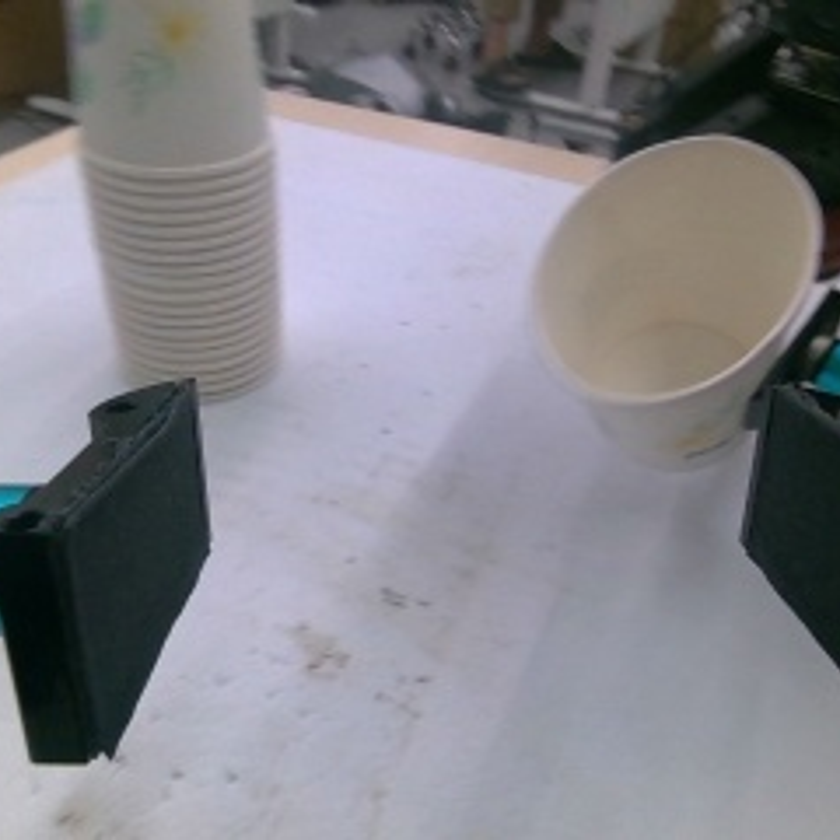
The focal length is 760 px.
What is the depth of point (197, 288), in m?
0.29
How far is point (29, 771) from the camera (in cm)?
19.8
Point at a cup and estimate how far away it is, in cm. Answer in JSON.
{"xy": [673, 271], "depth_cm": 24.2}
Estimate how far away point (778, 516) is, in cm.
9.9
